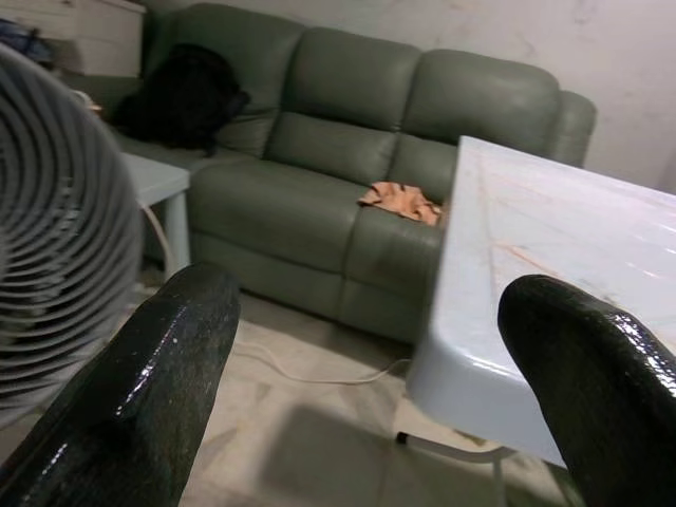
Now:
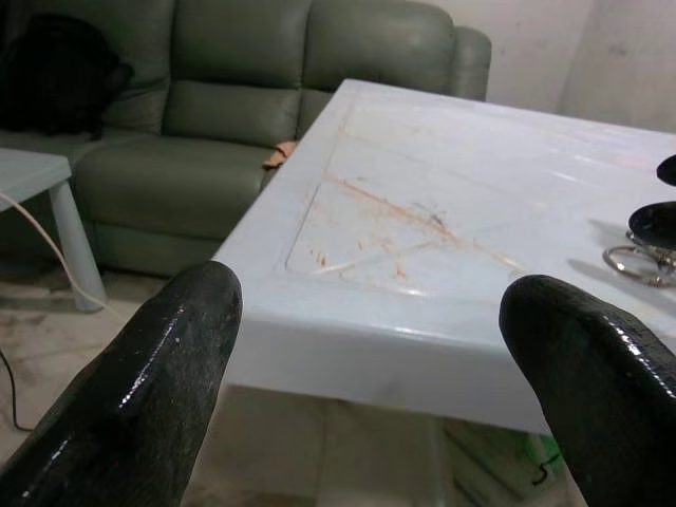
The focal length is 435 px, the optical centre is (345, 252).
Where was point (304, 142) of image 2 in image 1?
[457, 201]
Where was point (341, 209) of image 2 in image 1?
hidden
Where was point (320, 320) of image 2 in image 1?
hidden
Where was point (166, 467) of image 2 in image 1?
on the gripper
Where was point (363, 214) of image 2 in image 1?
hidden
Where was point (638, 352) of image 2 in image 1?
on the gripper
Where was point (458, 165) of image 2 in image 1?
[605, 243]
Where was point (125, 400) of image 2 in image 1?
on the gripper
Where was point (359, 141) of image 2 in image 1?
[503, 205]
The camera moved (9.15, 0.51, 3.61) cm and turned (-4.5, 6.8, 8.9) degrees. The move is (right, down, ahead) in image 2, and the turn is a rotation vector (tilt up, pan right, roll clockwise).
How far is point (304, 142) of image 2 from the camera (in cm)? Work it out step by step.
In image 1: (457, 201)
Lens distortion: small
With the camera's turn undone = (457, 201) rotated by (4.5, -6.8, -8.9) degrees = (393, 155)
Disparity in x = 393 - 304 = 89 px
Pixels from centre = 393 - 345 = 48 px
Depth = (focal length · move right - pixels from centre · move ahead) / disparity = (435 · 9.15 - 48 · 3.61) / 89 = (3980.25 - 173.28) / 89 = 3806.97 / 89 = 42.8 cm
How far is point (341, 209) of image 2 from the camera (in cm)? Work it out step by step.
In image 1: hidden, so can't triangulate
Estimated depth ≈ 29.3 cm
